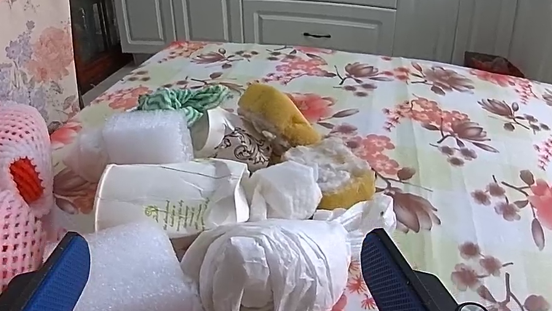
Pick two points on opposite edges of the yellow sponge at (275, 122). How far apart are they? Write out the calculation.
True size: about 3.5 cm
Edge pixels: (263, 135), (294, 103)
Size in pixels = sqrt((294 - 263)^2 + (135 - 103)^2) = 45 px
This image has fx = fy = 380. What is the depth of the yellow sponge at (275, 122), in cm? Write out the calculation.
Depth = focal length * true size / size in pixels = 380 * 3.5 / 45 = 29.6 cm
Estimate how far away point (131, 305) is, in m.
0.152
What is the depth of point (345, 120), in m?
0.379
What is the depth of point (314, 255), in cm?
17.2
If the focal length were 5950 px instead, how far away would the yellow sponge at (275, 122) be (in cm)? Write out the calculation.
Depth = focal length * true size / size in pixels = 5950 * 3.5 / 45 = 462.8 cm
